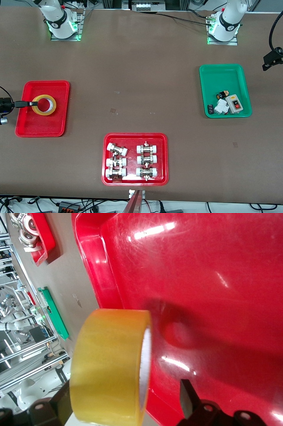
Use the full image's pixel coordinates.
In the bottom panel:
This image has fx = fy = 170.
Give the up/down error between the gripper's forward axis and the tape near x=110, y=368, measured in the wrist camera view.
1.2 inches up
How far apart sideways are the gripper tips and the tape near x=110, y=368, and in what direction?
0.5 inches left
